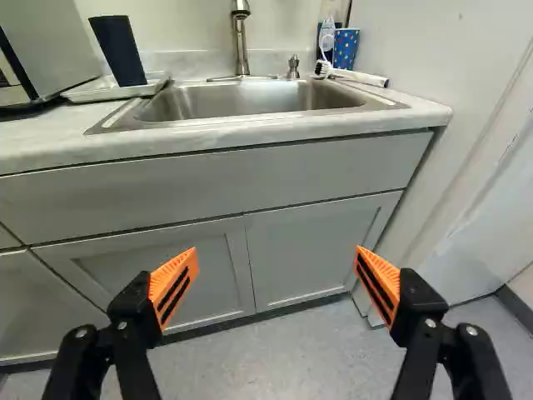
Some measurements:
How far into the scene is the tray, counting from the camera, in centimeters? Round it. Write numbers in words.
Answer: fifty-two centimetres
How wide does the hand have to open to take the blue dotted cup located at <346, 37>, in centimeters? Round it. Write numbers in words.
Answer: eight centimetres
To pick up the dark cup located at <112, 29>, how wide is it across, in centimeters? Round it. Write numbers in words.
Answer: eight centimetres
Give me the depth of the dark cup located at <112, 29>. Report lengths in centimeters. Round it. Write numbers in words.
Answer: forty-four centimetres
